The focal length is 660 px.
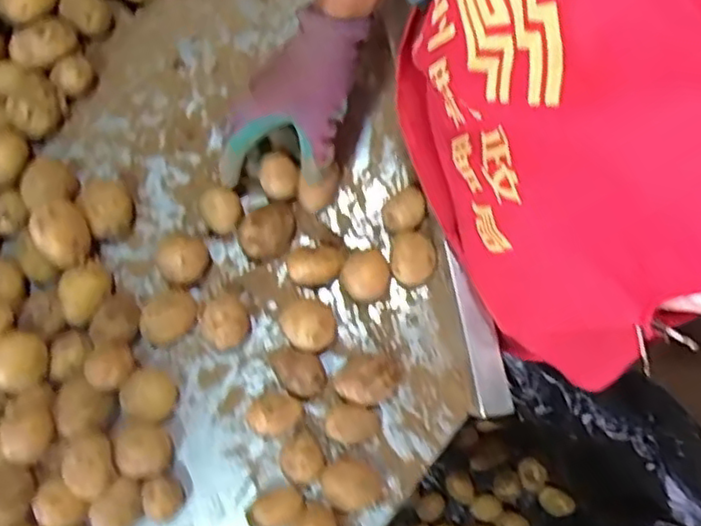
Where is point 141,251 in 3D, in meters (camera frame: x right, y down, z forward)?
(-0.180, -0.010, 0.566)

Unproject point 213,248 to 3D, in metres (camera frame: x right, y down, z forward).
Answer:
(-0.118, -0.012, 0.564)

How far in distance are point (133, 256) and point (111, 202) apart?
51mm

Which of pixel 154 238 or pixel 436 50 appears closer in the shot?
pixel 436 50

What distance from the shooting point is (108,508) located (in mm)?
495

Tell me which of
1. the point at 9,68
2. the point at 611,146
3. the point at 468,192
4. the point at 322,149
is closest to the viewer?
the point at 611,146

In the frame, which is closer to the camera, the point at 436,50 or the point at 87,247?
the point at 436,50

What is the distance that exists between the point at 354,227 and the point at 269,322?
4.25 inches

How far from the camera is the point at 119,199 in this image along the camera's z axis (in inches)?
21.40

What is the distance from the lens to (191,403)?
1.792 feet

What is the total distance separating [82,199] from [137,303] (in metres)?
0.097

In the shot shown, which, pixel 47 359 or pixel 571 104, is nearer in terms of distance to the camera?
pixel 571 104

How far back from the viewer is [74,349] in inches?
20.31

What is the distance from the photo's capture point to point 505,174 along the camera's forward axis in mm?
347

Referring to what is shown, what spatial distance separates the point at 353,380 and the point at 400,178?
7.05 inches

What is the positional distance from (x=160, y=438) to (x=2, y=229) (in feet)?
0.700

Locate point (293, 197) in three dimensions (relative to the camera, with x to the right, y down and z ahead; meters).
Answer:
(-0.048, -0.055, 0.555)

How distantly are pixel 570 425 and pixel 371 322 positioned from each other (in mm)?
268

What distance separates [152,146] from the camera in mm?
577

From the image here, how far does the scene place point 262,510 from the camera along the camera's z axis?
1.656 ft

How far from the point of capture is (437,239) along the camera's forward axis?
21.26 inches

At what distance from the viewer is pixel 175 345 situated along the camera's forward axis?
1.824 feet

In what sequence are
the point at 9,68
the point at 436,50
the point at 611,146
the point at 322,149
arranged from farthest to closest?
the point at 9,68 → the point at 322,149 → the point at 436,50 → the point at 611,146
